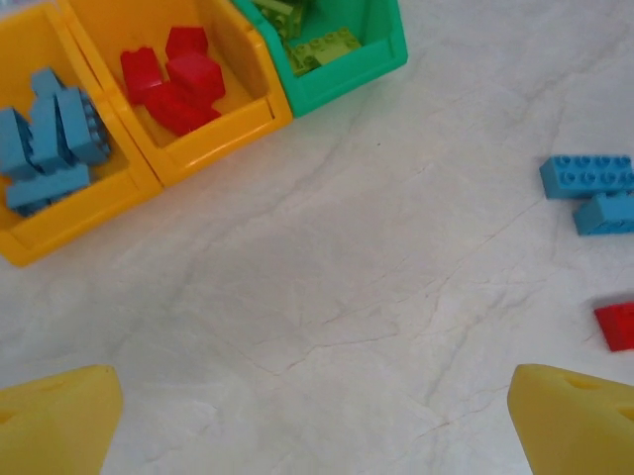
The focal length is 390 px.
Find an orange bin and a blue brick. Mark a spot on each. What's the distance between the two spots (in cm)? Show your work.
Orange bin: pixel (111, 27), depth: about 34.6 cm
Blue brick: pixel (573, 177), depth: about 30.7 cm
Difference in the image plane: about 41.4 cm
Depth difference = 34.6 - 30.7 = 3.9 cm
Total distance = sqrt(difference in the image plane^2 + depth difference^2) = sqrt(41.4^2 + 3.9^2) = 41.6 cm
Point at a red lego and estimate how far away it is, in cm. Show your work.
Pixel: (615, 319)
Edges: (613, 305), (620, 351)
Size in pixels = sqrt((620 - 613)^2 + (351 - 305)^2) = 47 px
Physical size: about 3.2 cm
Depth = focal length * physical size / size in pixels = 390 * 3.2 / 47 = 26.6 cm
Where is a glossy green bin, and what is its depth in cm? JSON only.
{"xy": [372, 20], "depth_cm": 34.8}
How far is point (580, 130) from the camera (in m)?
0.35
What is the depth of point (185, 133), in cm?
33.7
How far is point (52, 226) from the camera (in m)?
0.28
